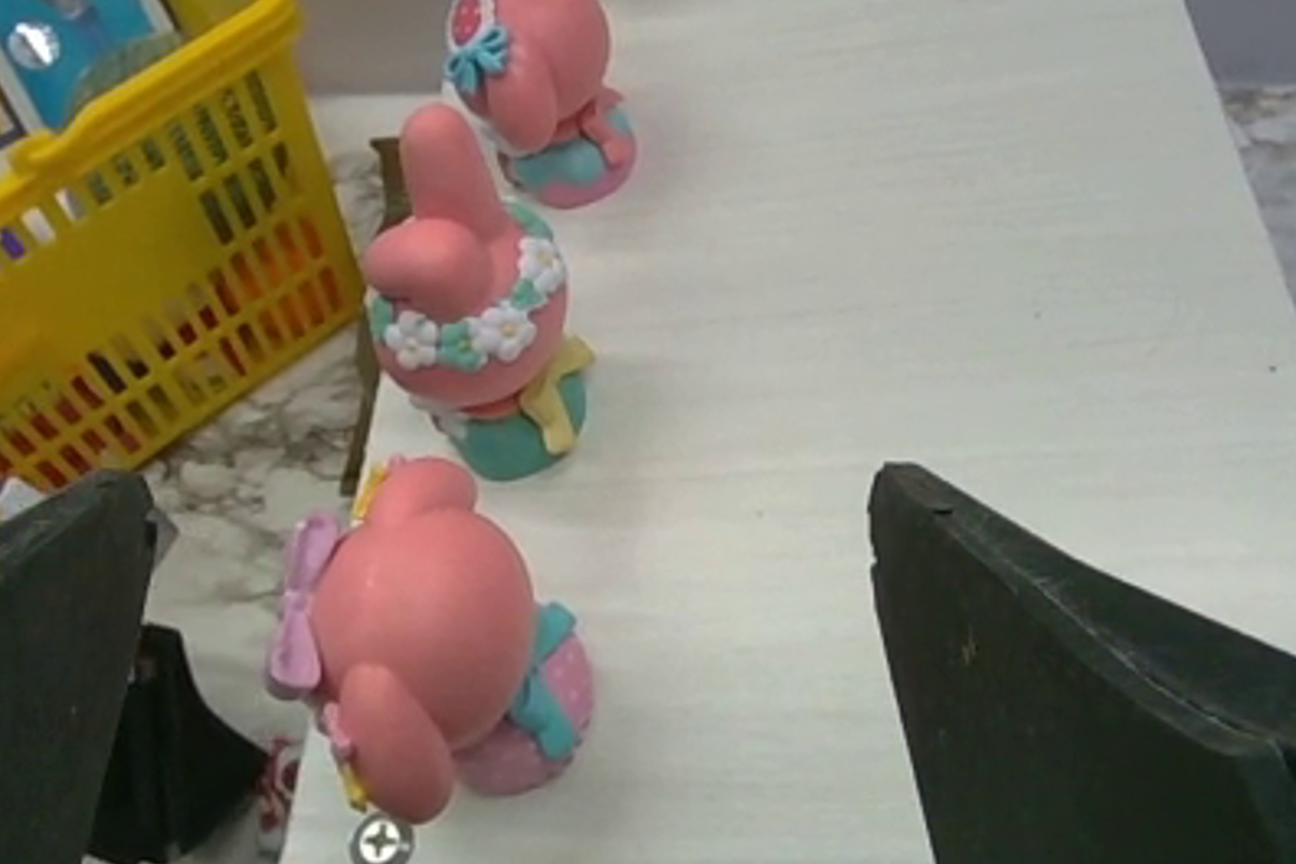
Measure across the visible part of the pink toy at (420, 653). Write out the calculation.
Real size ≈ 4.0 cm
Edge pixels: (322, 726), (528, 575)
Apparent size = √((528 − 322)² + (726 − 575)²) = 255 px
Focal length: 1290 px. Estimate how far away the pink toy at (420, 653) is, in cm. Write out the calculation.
Distance = focal length × real size ÷ apparent size = 1290 × 4.0 ÷ 255 = 20.2 cm
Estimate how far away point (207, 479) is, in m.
0.76
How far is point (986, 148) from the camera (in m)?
0.31
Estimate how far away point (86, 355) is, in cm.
68.9
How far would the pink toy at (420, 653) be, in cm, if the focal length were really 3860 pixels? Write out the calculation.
Distance = focal length × real size ÷ apparent size = 3860 × 4.0 ÷ 255 = 60.5 cm
